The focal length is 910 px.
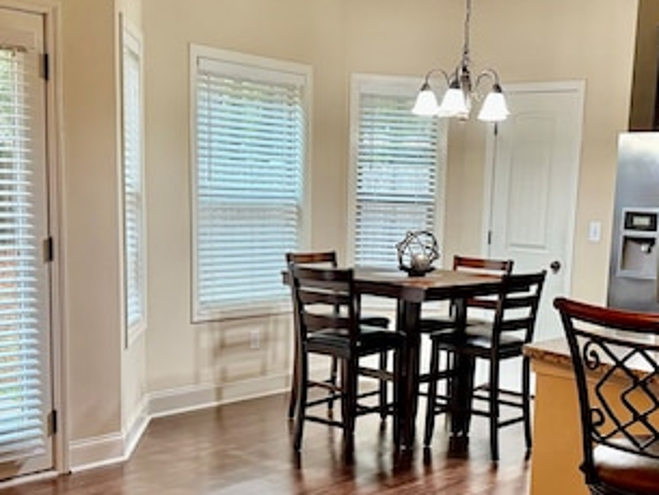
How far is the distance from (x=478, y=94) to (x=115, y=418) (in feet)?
10.8

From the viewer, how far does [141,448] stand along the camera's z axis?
15.7 ft

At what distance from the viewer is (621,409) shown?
2.58 meters

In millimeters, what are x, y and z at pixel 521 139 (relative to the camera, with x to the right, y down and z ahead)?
(1291, -719, 6069)

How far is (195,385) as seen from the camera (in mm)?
5698

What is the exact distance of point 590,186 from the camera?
571cm

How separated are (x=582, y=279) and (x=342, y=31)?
2313 millimetres

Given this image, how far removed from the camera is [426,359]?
647cm

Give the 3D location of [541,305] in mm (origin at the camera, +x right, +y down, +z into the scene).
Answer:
(1421, 389, 5965)

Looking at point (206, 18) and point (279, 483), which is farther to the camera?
point (206, 18)

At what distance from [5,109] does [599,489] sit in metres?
3.01

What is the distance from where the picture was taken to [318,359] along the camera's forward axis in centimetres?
623

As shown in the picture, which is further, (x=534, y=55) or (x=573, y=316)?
(x=534, y=55)

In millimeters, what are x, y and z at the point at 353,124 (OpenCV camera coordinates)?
(175, -826, 6316)

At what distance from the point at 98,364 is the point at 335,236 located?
90.1 inches

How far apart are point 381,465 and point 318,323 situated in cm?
81

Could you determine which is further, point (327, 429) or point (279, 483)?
point (327, 429)

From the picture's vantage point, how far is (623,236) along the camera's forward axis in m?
5.31

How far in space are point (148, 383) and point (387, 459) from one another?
164cm

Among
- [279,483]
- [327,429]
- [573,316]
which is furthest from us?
[327,429]

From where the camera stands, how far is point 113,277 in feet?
14.8

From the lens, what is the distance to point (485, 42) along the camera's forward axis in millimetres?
6220

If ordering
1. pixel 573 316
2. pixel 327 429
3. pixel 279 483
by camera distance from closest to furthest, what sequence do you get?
pixel 573 316 → pixel 279 483 → pixel 327 429
